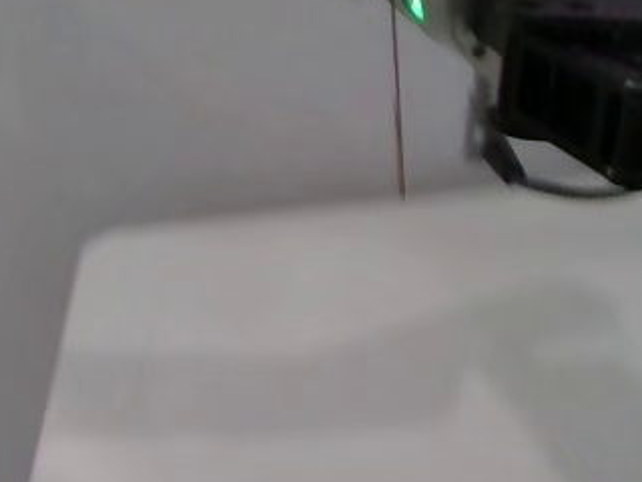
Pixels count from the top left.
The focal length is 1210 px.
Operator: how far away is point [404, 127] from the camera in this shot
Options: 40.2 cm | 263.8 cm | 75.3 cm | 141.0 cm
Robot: 75.3 cm
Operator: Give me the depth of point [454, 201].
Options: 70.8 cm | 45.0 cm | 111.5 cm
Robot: 70.8 cm
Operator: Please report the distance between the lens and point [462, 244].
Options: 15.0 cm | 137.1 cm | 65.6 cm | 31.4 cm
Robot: 65.6 cm
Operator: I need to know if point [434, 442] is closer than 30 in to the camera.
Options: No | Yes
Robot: Yes
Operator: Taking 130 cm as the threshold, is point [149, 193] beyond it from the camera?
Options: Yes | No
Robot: No
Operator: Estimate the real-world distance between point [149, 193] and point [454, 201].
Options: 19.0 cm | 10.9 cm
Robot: 19.0 cm
